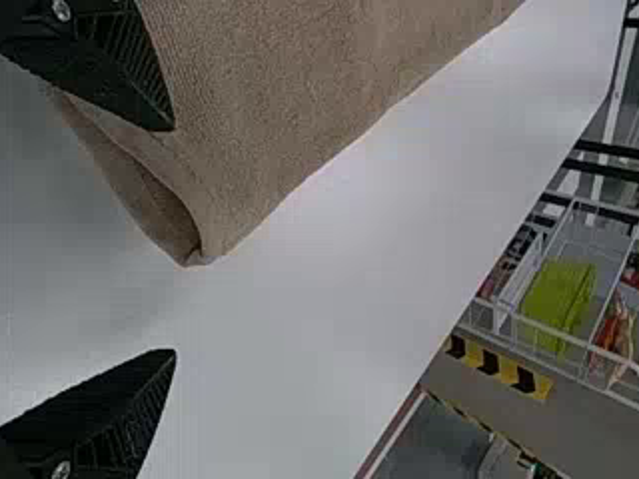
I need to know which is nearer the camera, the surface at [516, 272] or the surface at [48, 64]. the surface at [48, 64]
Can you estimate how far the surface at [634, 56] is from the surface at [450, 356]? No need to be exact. around 4.8 meters
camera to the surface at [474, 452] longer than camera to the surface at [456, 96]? yes
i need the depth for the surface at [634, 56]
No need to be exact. around 4.8 meters
